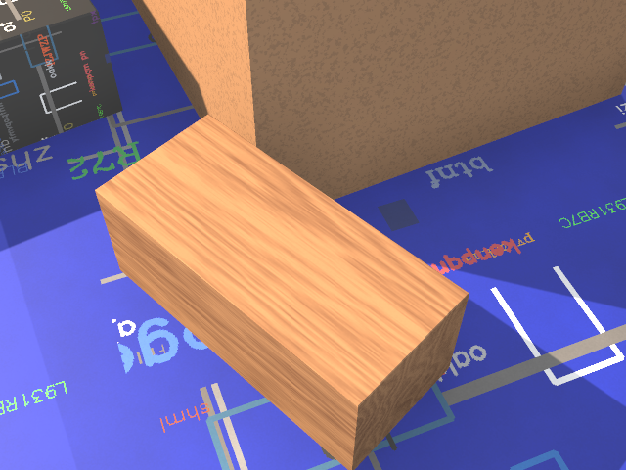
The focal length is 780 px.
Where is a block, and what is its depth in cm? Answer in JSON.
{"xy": [284, 285], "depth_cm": 26.3}
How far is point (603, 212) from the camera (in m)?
0.35
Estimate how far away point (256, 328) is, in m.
0.26
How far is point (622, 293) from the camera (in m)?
0.32
